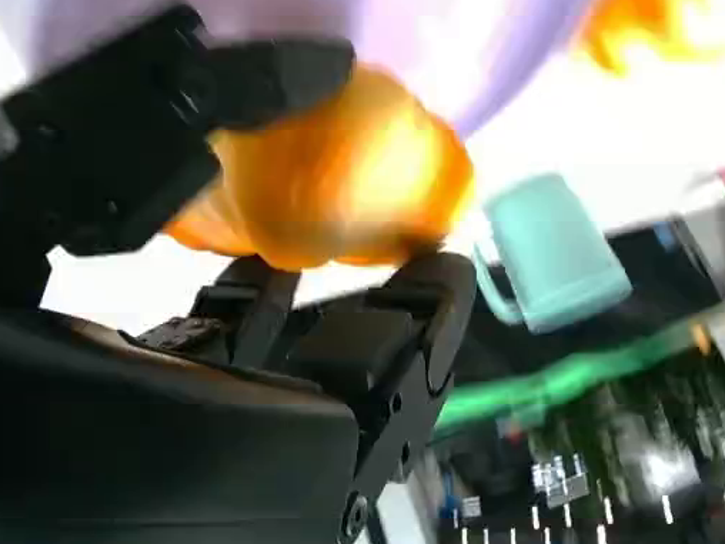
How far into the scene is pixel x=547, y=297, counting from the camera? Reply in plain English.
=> Depth: 0.392 m.
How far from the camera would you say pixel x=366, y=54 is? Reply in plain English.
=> About 0.227 m from the camera.
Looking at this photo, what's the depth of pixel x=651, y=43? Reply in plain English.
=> 0.237 m.
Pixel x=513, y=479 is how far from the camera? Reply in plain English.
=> Estimated at 3.314 m.
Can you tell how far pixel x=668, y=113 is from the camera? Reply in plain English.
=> Close to 0.375 m.
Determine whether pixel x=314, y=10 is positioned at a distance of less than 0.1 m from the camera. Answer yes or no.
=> no
